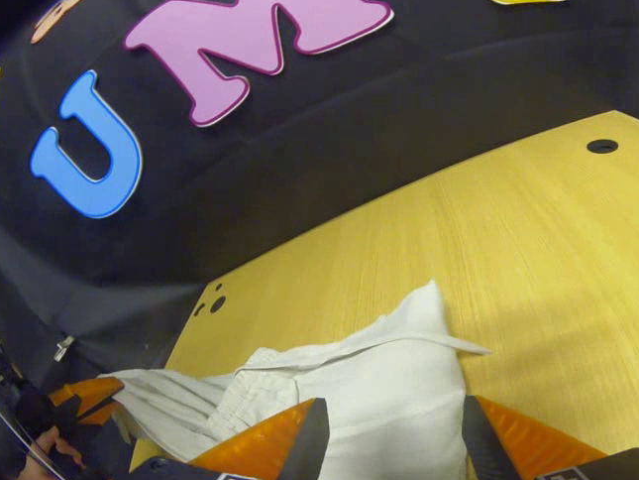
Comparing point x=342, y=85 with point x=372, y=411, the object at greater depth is point x=342, y=85.
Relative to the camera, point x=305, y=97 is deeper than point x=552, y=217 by 18 centimeters.
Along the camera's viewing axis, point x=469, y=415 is 12 centimeters out.
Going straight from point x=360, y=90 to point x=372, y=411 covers 52 centimeters.
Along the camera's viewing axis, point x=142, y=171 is 59 centimeters out.
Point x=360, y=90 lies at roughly 49 centimeters from the camera.
